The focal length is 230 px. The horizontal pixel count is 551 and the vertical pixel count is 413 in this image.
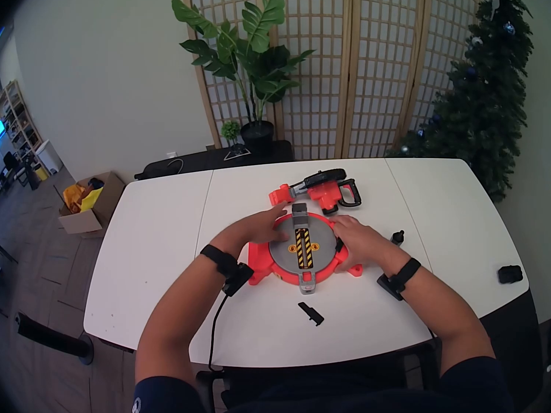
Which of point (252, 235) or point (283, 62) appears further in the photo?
point (283, 62)

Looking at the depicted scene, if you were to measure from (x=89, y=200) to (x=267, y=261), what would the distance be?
166.4 cm

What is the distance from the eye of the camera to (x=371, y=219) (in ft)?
1.825

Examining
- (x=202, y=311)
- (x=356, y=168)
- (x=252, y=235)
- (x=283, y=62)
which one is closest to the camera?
(x=202, y=311)

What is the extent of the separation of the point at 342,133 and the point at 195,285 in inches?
48.31

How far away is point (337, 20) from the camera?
77.7 cm

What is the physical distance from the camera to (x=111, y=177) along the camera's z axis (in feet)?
4.746

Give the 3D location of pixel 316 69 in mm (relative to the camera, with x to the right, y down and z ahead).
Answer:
(196, -711, 1002)

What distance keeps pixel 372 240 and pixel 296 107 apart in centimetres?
100.1

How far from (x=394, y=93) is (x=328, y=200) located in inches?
38.37

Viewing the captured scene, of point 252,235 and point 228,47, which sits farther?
point 228,47

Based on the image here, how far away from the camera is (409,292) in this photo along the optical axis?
0.330m

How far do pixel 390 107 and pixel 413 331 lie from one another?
1.225 meters

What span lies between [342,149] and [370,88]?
44.0 centimetres

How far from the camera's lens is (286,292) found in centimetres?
47.1

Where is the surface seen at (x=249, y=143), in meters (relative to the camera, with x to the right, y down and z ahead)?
(-0.146, -0.344, 1.201)

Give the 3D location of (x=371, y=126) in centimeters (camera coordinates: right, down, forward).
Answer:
(57.7, -49.7, 123.3)

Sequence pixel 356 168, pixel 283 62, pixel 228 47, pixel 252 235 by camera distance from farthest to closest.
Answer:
pixel 283 62, pixel 228 47, pixel 356 168, pixel 252 235

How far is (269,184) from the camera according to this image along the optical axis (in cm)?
64.8

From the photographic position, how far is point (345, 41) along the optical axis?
2.824 feet

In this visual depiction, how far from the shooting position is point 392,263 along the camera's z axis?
361 millimetres

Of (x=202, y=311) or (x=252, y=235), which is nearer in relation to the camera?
(x=202, y=311)

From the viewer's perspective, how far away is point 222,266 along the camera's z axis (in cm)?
36.7
